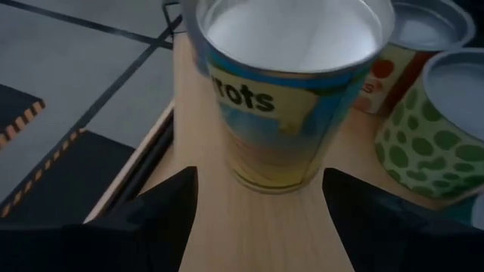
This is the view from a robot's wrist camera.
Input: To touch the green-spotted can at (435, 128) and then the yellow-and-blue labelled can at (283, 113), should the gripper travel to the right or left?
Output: left
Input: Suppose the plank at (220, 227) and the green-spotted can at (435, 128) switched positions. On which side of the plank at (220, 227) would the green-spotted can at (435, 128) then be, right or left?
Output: left
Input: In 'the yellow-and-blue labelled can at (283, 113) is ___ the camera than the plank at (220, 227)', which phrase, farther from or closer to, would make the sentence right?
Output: closer to
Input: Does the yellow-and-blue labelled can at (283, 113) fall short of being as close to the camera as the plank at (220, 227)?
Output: no
